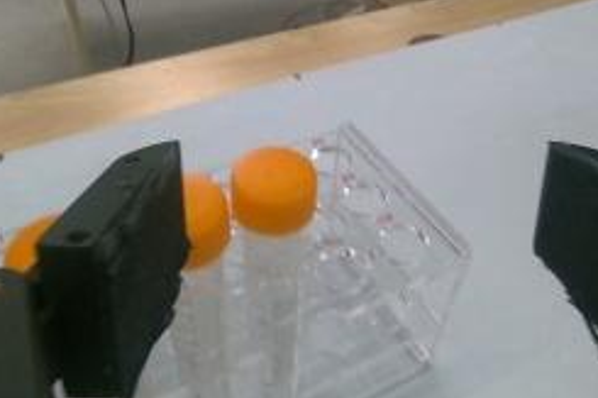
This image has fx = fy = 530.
Compute the depth of the orange cap at pixel x=274, y=174 in camera coordinates. Answer in millimetres. No need to be exact. 127 millimeters
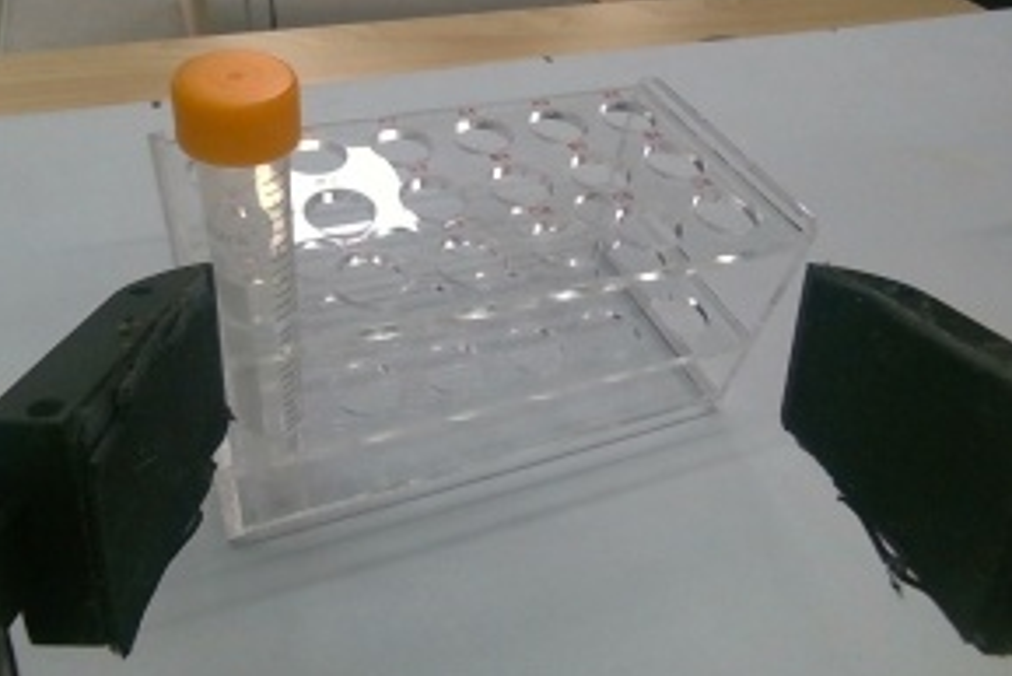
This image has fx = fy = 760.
Compute the depth of the orange cap at pixel x=232, y=89 in camera coordinates. Answer in millimetres. No need to be exact. 121 millimeters
